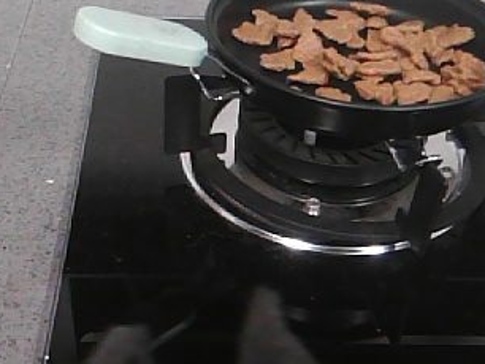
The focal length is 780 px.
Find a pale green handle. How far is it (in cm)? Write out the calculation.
Pixel: (119, 34)
Edge pixels: (75, 24), (206, 50)
Size in the image = sqrt((206 - 75)^2 + (50 - 24)^2) = 134 px
Actual size ≈ 6.1 cm
Distance from the camera = focal length * actual size / size in the image = 780 * 6.1 / 134 = 35.5 cm
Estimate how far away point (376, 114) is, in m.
0.355
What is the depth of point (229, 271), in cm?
39.7
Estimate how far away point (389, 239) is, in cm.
40.2
